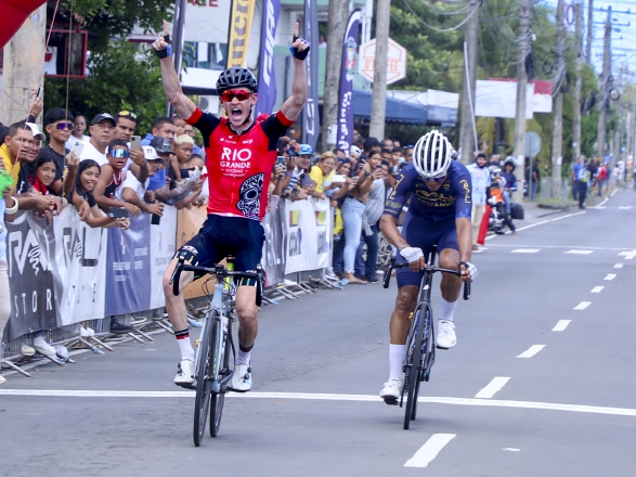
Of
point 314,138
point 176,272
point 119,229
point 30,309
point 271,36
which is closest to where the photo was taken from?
point 176,272

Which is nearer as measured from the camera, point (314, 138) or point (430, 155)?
point (430, 155)

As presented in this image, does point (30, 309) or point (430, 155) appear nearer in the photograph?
point (430, 155)

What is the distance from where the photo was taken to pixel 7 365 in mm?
10839

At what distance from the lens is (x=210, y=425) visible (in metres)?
7.83

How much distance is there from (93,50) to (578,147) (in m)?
49.3

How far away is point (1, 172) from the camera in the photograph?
9.89 metres

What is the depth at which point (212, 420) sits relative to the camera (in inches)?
308

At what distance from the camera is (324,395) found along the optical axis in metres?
9.89

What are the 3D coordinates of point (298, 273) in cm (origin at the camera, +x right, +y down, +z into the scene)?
(-29, 53, 1926)

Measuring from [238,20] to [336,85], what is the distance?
584 centimetres

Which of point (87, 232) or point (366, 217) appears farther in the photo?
point (366, 217)

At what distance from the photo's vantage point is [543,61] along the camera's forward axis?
65.7 metres

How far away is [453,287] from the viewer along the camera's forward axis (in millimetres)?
9289

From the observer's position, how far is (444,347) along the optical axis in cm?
917

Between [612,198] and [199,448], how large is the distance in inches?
2760

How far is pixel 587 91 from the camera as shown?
72.5m

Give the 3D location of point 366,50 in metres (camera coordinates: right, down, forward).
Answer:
(1.32, -5.11, 34.98)

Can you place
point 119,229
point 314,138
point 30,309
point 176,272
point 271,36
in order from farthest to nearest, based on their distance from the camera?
point 314,138 → point 271,36 → point 119,229 → point 30,309 → point 176,272

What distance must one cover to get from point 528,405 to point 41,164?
4.87 meters

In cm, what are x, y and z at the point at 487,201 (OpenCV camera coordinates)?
(384, -85, 2927)

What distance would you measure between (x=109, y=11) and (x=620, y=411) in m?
13.3

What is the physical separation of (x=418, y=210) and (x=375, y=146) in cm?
1226
